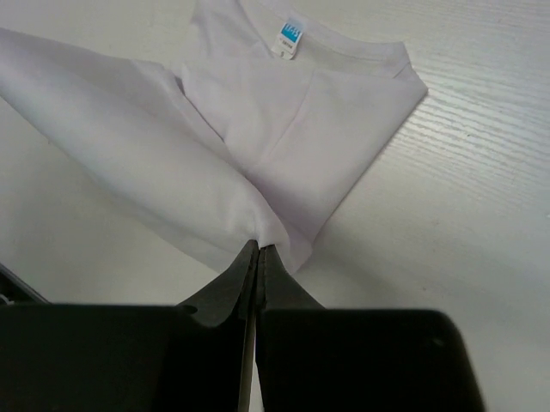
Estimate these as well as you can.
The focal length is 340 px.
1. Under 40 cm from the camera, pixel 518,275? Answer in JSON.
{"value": true}
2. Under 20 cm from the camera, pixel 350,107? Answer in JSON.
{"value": false}
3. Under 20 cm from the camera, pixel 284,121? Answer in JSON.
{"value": false}
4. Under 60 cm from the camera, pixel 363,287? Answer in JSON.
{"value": true}
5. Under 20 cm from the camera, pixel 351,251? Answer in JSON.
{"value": false}
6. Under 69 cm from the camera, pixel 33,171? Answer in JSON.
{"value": true}
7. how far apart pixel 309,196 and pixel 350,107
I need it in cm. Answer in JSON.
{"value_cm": 8.0}
